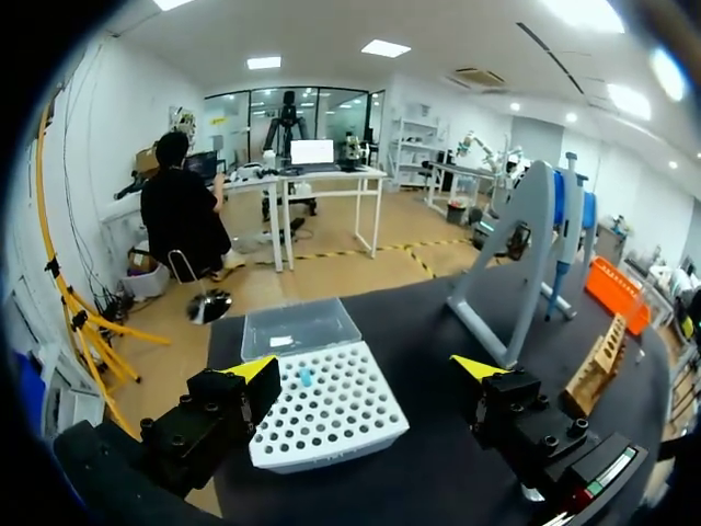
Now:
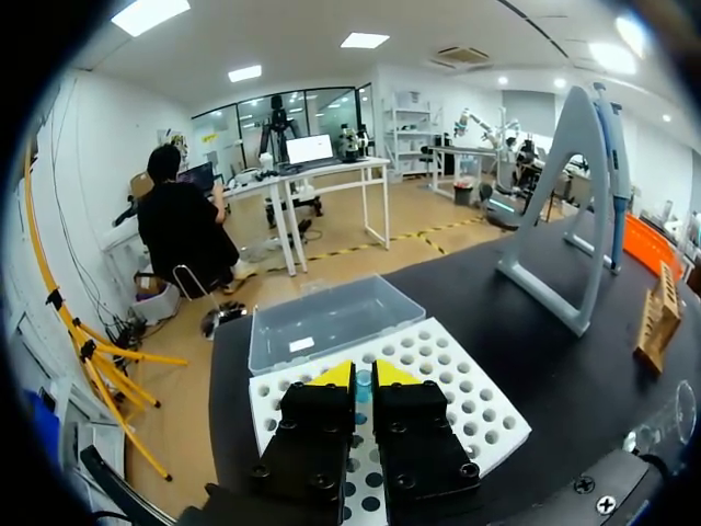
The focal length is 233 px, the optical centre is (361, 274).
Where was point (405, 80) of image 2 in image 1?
[419, 93]
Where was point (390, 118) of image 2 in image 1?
[397, 128]
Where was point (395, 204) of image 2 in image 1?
[388, 214]
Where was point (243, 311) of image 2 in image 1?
[228, 300]
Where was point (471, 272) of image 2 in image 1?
[422, 303]
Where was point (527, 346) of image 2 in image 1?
[449, 372]
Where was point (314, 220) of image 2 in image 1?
[308, 219]
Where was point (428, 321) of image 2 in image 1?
[360, 343]
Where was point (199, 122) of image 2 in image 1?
[211, 103]
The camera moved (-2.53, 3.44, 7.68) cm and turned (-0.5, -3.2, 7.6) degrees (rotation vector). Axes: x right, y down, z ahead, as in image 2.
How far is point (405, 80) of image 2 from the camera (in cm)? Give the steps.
In image 1: (419, 93)
Lens distortion: too large to triangulate
Depth: about 341.4 cm
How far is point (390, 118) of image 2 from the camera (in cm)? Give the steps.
In image 1: (397, 128)
Lens distortion: too large to triangulate
Depth: about 384.3 cm
